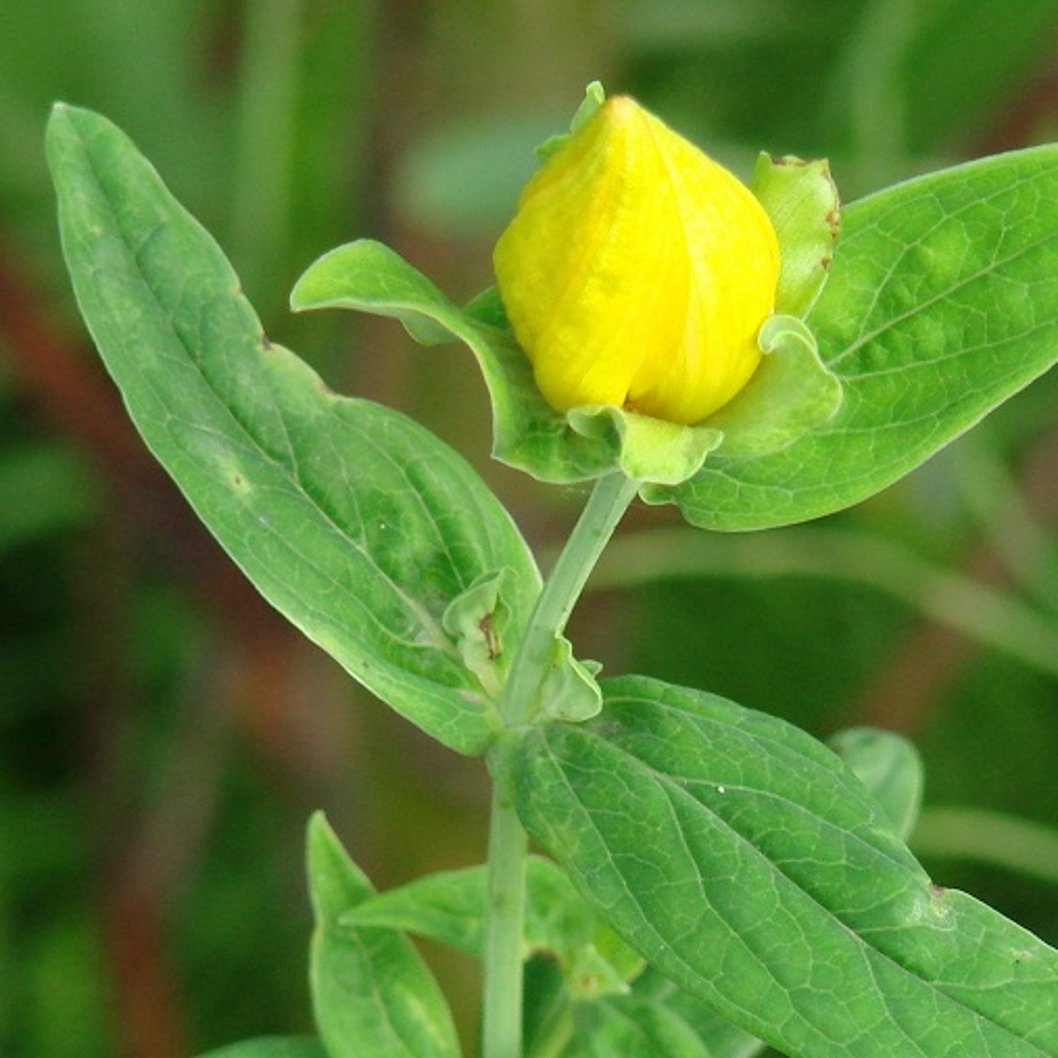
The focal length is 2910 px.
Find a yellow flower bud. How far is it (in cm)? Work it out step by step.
Position in the image: (637, 272)
Endpoints: (599, 109), (679, 422)
Span in the image = sqrt((679 - 599)^2 + (422 - 109)^2) = 323 px
True span: about 2.0 cm
Depth = focal length * true span / span in the image = 2910 * 2.0 / 323 = 18.0 cm
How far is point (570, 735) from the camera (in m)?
0.198
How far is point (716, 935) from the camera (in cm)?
18.6
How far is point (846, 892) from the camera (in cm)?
18.9
